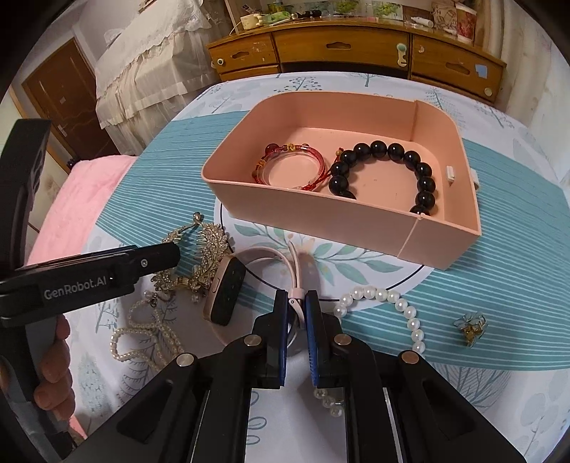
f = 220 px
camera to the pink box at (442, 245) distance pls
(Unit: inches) The depth of the pink box at (442, 245) is 3.9 in.
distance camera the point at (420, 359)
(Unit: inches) Seen from the camera, the point at (420, 359) lies at a depth of 2.4 in.
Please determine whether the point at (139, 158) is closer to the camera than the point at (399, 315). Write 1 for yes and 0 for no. 0
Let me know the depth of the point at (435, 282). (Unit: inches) From where the picture was taken, the point at (435, 282) is about 4.7 in away.
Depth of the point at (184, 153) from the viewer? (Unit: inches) The point at (184, 153) lies at roughly 9.5 in from the camera.
